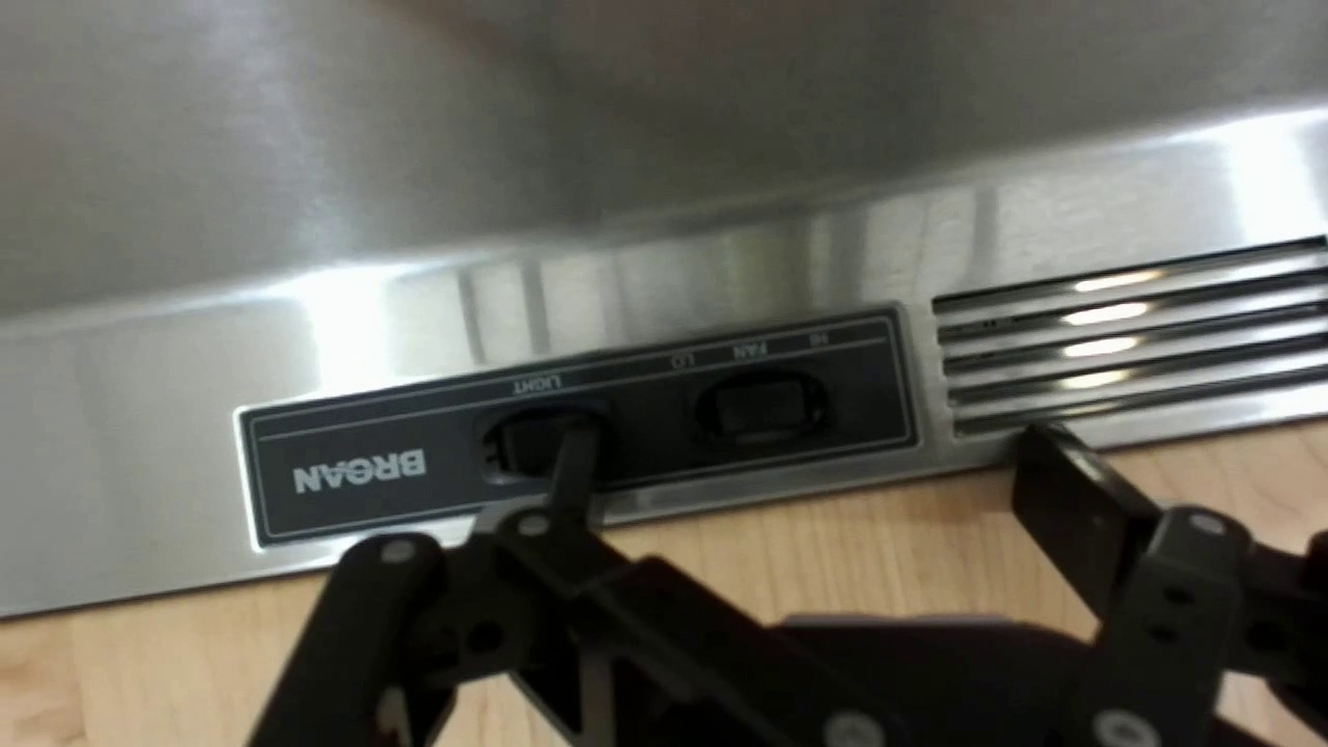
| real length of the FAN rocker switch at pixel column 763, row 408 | 1in |
